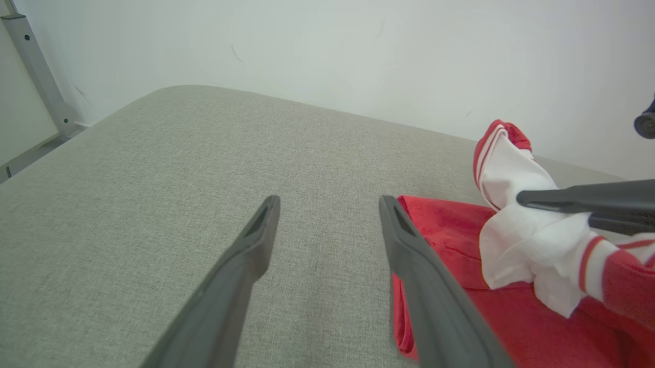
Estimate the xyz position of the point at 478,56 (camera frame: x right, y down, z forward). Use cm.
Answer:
(32.5, -25.4, 51.4)

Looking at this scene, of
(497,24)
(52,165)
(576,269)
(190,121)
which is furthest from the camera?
(497,24)

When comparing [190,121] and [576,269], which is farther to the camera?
[190,121]

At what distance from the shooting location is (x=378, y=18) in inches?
19.33

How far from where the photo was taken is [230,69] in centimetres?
57.5

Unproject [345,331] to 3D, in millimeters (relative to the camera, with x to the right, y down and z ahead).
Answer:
(14, 107, 170)

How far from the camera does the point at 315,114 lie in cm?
40.6

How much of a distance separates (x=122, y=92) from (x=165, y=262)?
0.666 m

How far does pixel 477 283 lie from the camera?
0.184 meters

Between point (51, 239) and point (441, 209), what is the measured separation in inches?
12.55

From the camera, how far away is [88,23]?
1.754 feet

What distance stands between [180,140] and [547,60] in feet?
2.322

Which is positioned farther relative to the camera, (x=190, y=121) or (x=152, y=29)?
(x=152, y=29)

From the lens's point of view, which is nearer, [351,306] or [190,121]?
[351,306]

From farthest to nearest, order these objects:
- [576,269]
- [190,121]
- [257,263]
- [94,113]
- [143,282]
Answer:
[94,113] > [190,121] > [143,282] > [576,269] > [257,263]

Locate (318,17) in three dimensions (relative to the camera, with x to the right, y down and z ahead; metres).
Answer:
(-0.012, -0.322, 0.499)

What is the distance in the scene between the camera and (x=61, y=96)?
0.631 meters

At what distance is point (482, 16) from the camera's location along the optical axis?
472 mm

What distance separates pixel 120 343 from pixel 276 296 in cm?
9.6

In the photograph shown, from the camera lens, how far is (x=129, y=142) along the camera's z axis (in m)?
0.284

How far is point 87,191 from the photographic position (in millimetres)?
221

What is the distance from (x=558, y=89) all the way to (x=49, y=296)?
2.787ft

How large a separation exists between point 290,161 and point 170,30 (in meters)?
0.492
